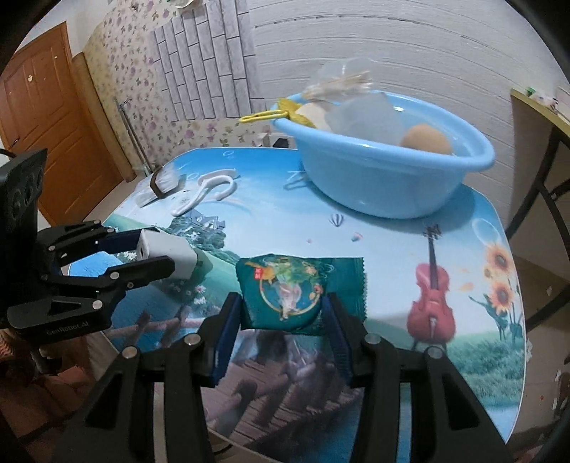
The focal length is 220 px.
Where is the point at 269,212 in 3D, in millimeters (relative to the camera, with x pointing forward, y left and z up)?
(241, 16, 28)

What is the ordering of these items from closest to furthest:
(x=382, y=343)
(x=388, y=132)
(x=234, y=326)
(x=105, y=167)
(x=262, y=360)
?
1. (x=382, y=343)
2. (x=234, y=326)
3. (x=262, y=360)
4. (x=388, y=132)
5. (x=105, y=167)

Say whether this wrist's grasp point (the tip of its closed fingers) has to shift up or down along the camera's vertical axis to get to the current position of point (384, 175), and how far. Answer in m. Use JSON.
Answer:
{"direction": "up", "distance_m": 0.085}

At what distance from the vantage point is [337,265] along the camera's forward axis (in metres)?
0.13

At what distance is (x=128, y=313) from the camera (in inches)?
6.67

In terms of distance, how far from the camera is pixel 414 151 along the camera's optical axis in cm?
11.5

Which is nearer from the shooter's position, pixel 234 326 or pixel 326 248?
pixel 234 326

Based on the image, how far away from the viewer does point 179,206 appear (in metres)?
0.28

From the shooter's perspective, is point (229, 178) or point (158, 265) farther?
point (229, 178)

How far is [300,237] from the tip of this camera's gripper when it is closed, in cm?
9.1

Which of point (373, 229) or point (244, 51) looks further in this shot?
point (244, 51)

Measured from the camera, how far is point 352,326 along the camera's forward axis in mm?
82

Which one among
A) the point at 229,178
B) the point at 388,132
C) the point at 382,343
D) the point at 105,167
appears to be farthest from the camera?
the point at 105,167

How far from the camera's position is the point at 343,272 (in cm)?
12.4

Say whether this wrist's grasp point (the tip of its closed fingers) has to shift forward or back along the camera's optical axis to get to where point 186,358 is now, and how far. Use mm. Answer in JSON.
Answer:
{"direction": "back", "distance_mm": 68}

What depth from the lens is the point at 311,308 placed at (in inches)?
4.27

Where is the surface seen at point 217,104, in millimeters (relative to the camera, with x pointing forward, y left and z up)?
(846, 308, 616)

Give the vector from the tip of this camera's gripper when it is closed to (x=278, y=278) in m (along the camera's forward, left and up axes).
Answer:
(-0.016, 0.004, 0.016)

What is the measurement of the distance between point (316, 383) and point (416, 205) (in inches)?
6.61

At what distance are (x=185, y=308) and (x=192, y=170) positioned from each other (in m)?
0.26

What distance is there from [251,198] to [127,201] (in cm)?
25.3

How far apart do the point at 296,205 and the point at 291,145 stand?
0.70 meters

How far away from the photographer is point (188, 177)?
0.33 m

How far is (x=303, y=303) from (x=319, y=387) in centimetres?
6.5

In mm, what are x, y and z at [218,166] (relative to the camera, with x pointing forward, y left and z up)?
(339, 108, 118)

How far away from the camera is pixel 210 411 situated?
0.11m

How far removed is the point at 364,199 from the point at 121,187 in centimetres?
231.4
